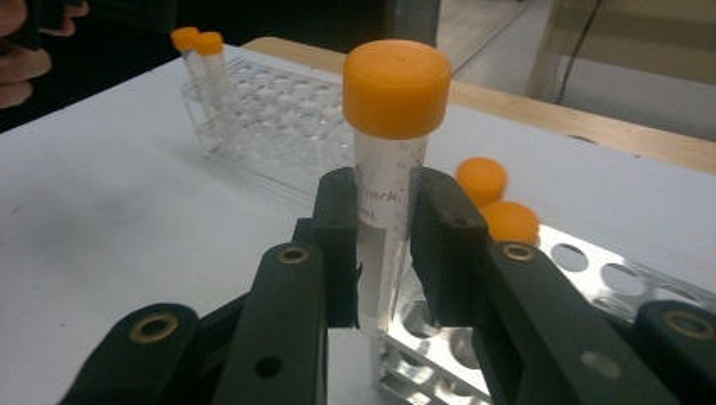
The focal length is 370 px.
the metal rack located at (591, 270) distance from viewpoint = 7 inches.
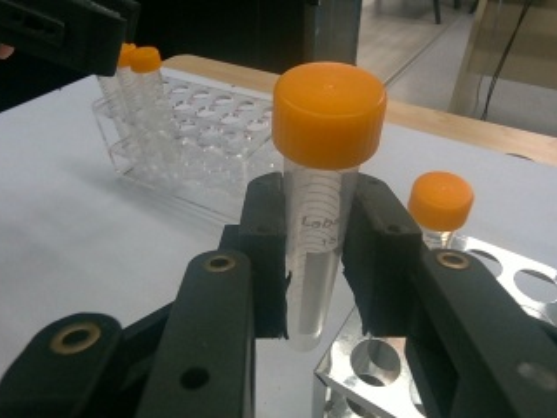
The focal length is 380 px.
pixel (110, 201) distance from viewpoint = 13 inches.
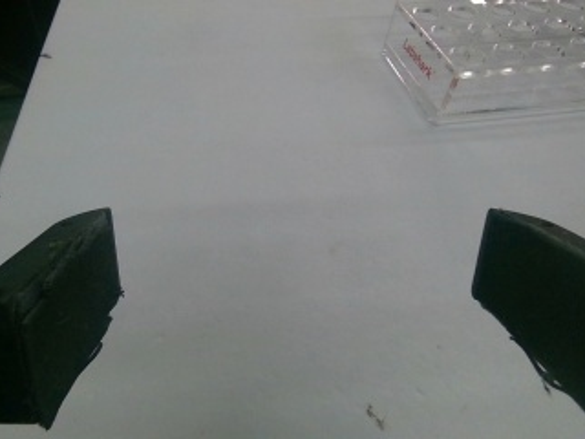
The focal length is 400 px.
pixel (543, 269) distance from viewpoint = 3 inches.
